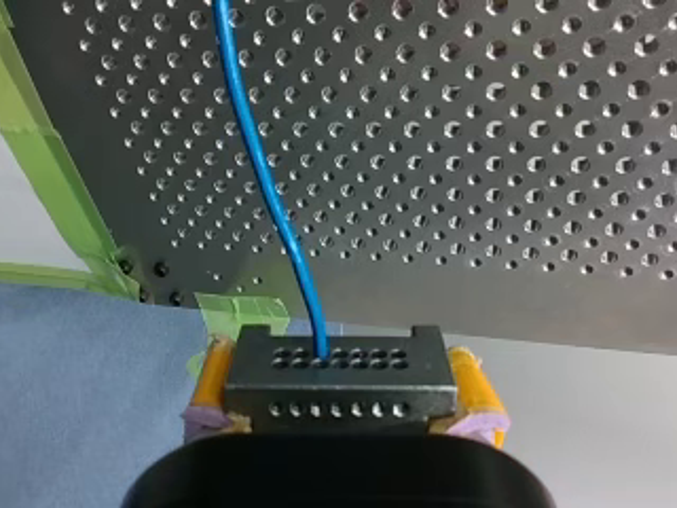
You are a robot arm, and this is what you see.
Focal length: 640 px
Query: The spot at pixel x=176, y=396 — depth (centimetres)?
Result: Estimated at 60.7 cm.
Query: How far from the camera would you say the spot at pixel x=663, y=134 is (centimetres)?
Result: The depth is 28.9 cm.
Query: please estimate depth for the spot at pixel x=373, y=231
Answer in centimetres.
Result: Roughly 37.9 cm from the viewpoint.
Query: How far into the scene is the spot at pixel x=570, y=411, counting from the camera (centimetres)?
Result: The spot at pixel x=570, y=411 sits about 68.3 cm away.
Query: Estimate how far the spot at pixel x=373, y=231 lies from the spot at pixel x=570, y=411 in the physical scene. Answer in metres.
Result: About 0.421 m.
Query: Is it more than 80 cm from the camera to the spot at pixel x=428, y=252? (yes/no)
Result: No
